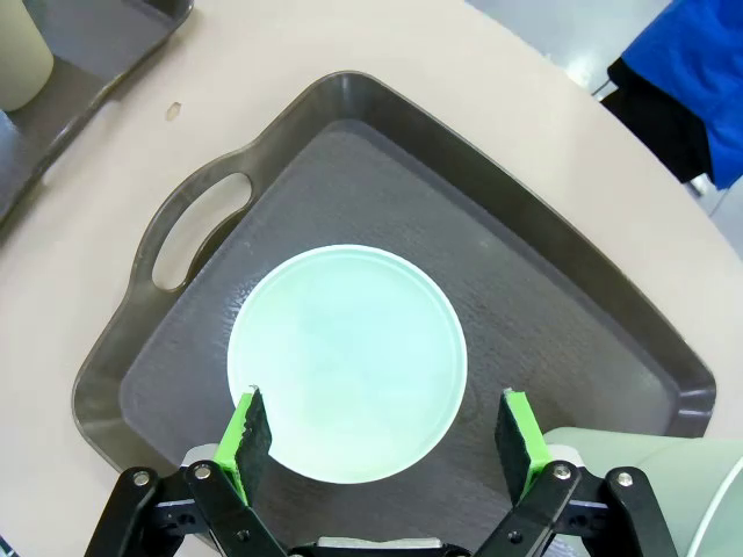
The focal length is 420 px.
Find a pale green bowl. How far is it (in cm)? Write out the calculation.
Position in the image: (346, 337)
Edge pixels: (280, 264), (418, 460)
Span in the image = √((418 - 280)² + (460 - 264)²) = 240 px
Actual span ≈ 11.3 cm
Distance = focal length × actual span / span in the image = 420 × 11.3 / 240 = 19.8 cm
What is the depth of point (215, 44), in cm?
27.2
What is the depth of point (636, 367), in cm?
27.3
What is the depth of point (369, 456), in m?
0.189
